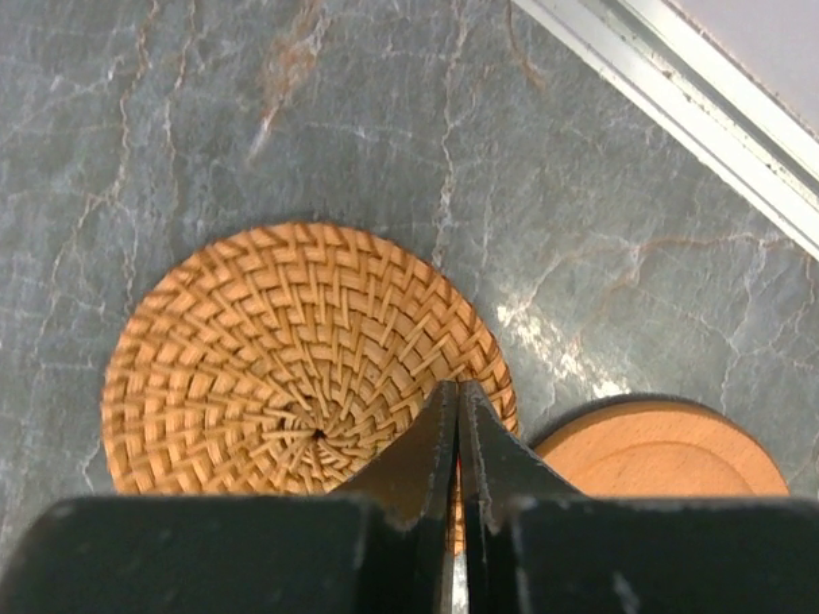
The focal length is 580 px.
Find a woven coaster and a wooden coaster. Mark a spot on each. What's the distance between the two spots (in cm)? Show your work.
Woven coaster: at (293, 340), depth: about 14.9 cm
Wooden coaster: at (644, 448), depth: about 16.1 cm
Offset across the image: about 9.8 cm
Depth offset = 16.1 - 14.9 = 1.2 cm
Distance = sqrt(offset across the image^2 + depth offset^2) = sqrt(9.8^2 + 1.2^2) = 9.9 cm
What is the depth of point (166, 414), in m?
0.15
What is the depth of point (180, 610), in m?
0.03
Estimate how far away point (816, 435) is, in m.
0.17
